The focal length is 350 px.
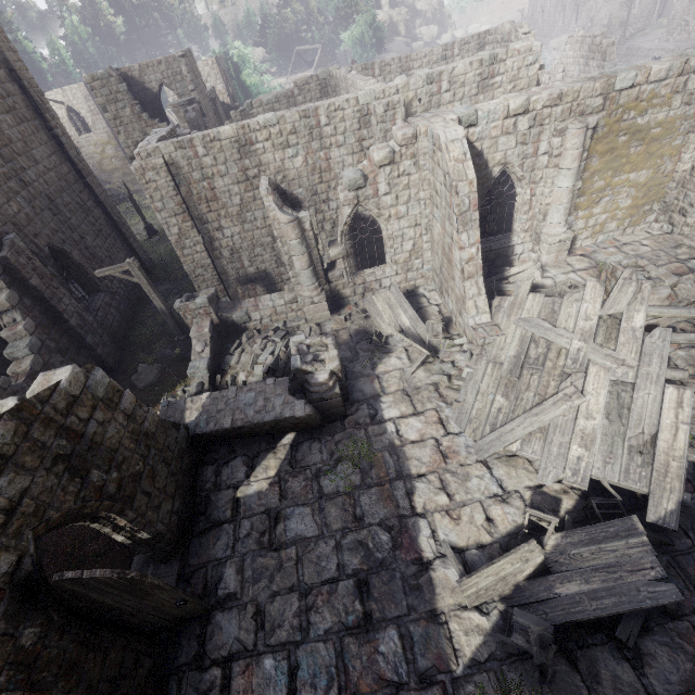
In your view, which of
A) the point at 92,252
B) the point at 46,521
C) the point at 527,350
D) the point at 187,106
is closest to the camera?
the point at 46,521

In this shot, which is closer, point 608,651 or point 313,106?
point 608,651

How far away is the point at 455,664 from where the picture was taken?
641cm

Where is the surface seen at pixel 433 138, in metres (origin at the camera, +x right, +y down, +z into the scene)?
(2.62, -6.35, 10.56)

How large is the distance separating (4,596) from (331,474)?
643 cm

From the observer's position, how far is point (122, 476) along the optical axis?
7480 millimetres

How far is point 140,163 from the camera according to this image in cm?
1340

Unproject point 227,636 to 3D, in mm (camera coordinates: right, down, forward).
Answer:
(-2552, 6155, 7391)

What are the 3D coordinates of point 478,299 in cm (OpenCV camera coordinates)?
(422, -156, 1121)

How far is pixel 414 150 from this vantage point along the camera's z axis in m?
11.5

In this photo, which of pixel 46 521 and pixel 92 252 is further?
pixel 92 252

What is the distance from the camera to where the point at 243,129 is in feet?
44.4

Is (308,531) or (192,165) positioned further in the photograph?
(192,165)

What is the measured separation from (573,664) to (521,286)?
9.44 m

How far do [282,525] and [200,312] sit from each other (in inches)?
352

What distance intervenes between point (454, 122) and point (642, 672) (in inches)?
524

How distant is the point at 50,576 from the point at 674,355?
18.8 meters

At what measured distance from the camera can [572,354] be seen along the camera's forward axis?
30.5 feet

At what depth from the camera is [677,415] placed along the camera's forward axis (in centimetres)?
751

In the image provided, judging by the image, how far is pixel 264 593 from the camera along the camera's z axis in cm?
784

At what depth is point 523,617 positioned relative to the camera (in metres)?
6.33

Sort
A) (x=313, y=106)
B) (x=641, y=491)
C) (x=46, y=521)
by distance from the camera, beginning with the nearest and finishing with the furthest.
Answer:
(x=46, y=521), (x=641, y=491), (x=313, y=106)

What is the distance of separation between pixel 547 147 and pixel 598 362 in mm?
7958
